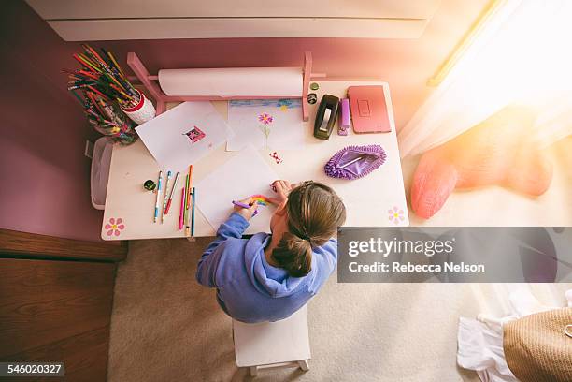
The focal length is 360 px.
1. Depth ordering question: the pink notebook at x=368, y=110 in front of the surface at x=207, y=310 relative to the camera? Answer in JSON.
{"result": true}
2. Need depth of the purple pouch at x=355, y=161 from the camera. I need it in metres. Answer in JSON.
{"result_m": 1.178}
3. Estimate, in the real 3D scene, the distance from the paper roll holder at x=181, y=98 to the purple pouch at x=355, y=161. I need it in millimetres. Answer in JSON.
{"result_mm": 622}
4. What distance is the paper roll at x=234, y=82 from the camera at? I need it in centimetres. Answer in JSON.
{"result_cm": 115.9}
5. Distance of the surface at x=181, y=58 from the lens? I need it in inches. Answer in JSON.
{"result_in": 48.5}
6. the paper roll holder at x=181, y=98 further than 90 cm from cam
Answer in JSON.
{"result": true}
